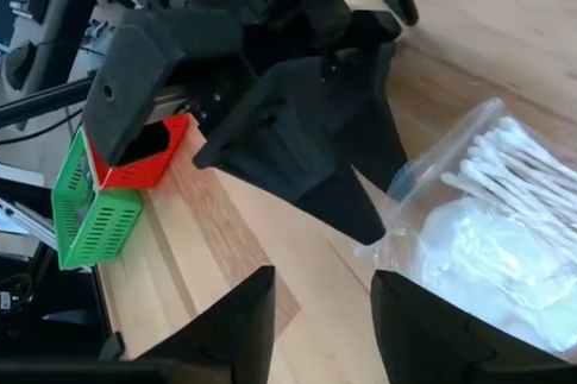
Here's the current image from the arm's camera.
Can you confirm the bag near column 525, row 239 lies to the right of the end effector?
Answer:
Yes
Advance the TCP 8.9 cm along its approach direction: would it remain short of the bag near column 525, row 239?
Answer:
No
